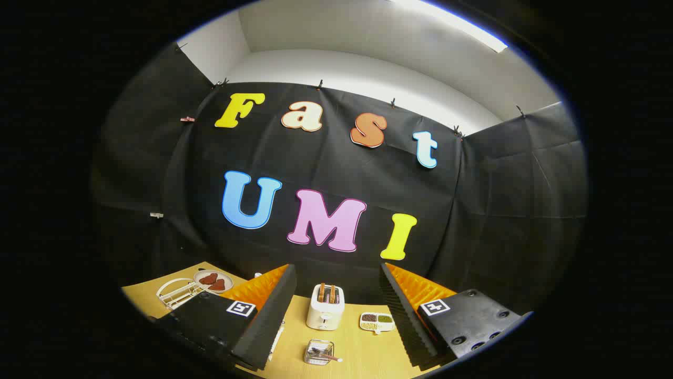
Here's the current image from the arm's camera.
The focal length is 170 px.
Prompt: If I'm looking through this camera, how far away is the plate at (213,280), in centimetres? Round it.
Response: Looks like 54 centimetres.

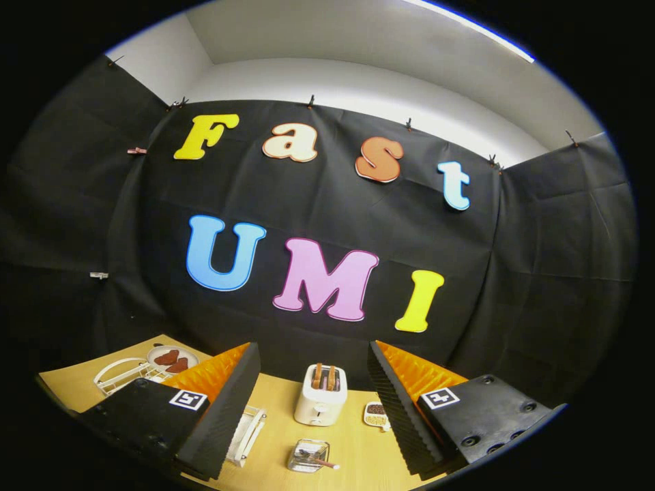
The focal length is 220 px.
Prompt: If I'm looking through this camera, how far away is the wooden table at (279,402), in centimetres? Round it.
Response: Looks like 53 centimetres.

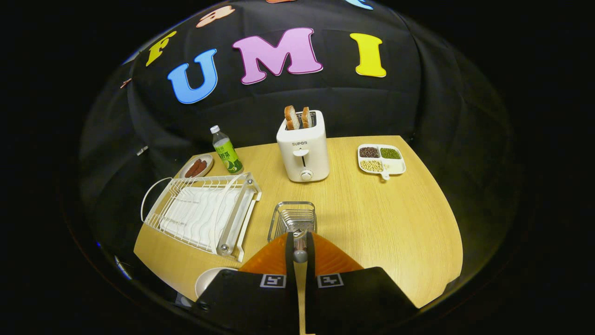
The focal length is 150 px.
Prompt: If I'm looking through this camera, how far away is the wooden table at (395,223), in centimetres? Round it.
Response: Looks like 27 centimetres.

